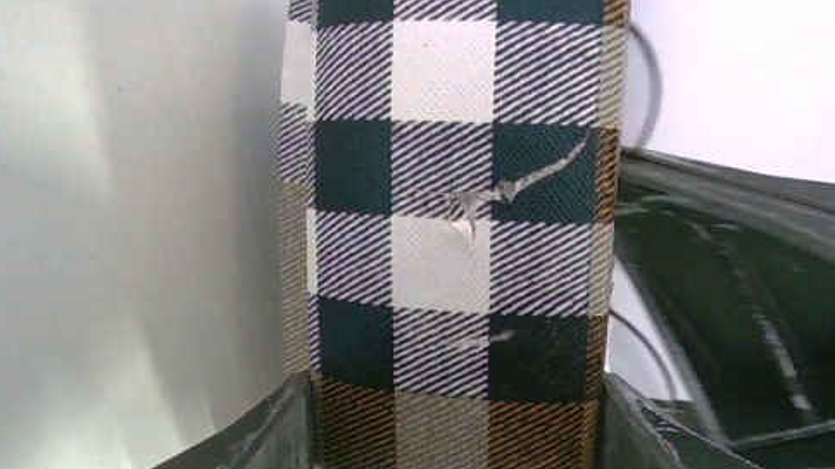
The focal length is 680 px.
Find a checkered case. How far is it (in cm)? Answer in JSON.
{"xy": [456, 43], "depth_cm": 11.8}
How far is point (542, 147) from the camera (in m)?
0.120
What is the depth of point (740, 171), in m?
0.188
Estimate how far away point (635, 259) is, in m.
0.192
